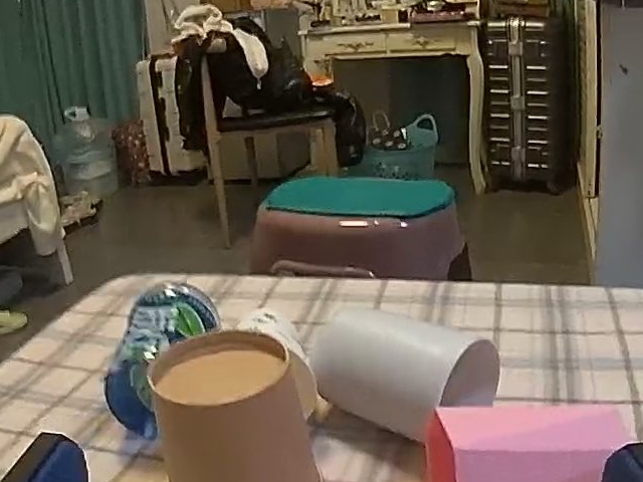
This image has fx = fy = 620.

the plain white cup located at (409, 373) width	2.7 in
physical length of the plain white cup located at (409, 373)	4.6 in
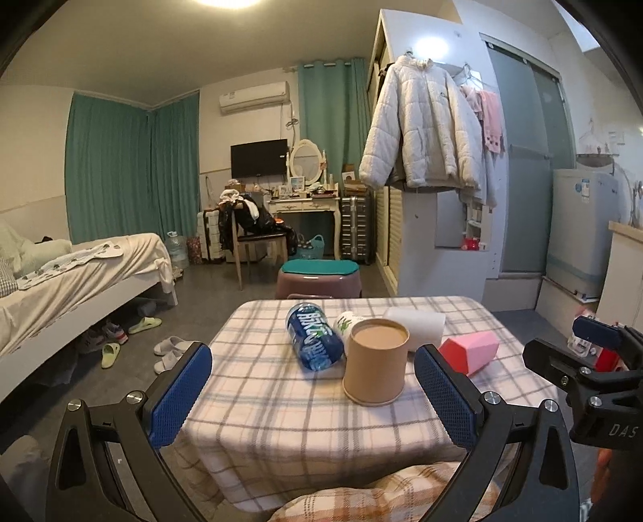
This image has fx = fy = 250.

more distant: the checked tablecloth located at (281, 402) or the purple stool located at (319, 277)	the purple stool
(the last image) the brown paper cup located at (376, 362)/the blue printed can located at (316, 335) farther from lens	the blue printed can
